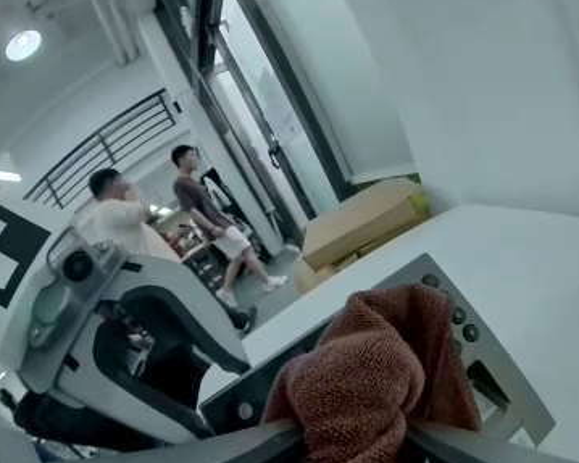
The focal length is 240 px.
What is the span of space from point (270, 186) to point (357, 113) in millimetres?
1932

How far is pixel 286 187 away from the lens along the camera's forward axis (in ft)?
9.436

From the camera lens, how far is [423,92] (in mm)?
407

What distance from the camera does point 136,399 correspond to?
10.3cm

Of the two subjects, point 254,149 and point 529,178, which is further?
point 254,149

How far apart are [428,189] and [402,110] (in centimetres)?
18.0

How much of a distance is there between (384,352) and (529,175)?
1.402 feet

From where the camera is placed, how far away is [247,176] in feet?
12.181

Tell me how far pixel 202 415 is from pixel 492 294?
0.284 m

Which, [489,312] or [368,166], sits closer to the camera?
[489,312]

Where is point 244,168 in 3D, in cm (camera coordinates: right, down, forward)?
(-64.9, -89.9, 364.9)

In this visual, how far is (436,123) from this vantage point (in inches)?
16.31

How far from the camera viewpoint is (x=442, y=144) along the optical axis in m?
0.420

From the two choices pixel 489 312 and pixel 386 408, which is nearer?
pixel 386 408

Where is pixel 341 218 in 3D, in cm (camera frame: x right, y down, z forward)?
(11.7, -3.2, 56.5)

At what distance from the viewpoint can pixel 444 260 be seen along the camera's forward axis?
0.301 m

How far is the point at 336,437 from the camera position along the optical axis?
0.059 metres
